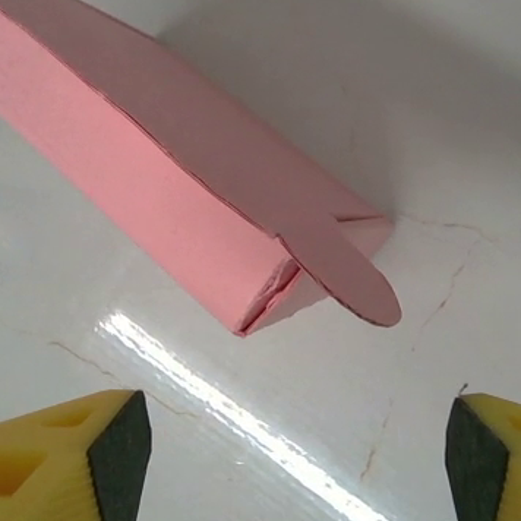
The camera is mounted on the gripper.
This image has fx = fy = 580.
[request] Along the direction of approach, how far does the paper box at pixel (190, 210) lie ahead of the tips?
[reply] About 8.2 cm
[request] I need to line up with the paper box at pixel (190, 210). How far sideways?
[reply] 3.1 cm to the left
